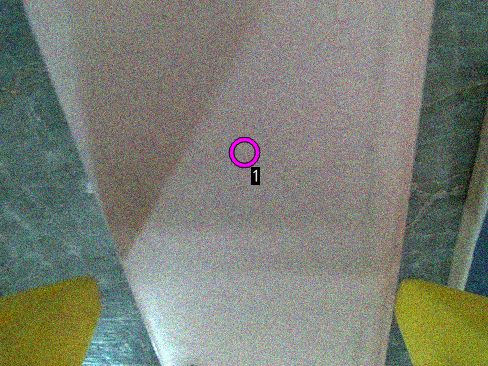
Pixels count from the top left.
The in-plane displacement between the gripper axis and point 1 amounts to 0.001 m left and 0.044 m up.
